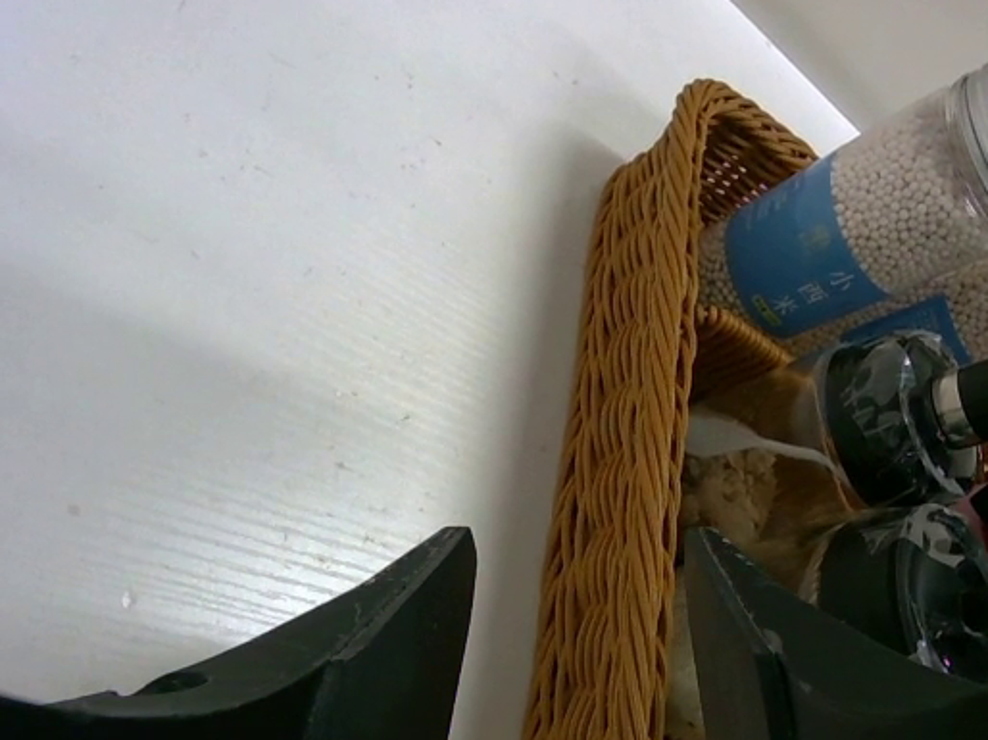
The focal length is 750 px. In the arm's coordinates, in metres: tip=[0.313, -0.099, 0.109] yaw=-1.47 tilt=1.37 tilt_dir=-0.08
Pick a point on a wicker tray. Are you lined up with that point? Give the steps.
Wicker tray: pixel (619, 371)
Going straight down, the gripper lands at: (365, 622)
Error right in the image ≈ 0.066 m
Error up in the image ≈ 0.092 m
Image right, in the arm's axes = (cos(yaw), sin(yaw)) = (cos(-1.47), sin(-1.47)) = (0.101, -0.995)
Image up, in the arm's axes = (-sin(yaw), cos(yaw)) = (0.995, 0.101)
Move = error right · image right + error up · image up = 0.066 · (0.101, -0.995) + 0.092 · (0.995, 0.101) = (0.098, -0.056) m
New position = tip + move = (0.313, -0.099) + (0.098, -0.056) = (0.411, -0.155) m
Distance to move = √(0.098² + (-0.056)²) = 0.113 m
Lined up (within 0.02 m)? 0.113 ≥ 0.02, so no
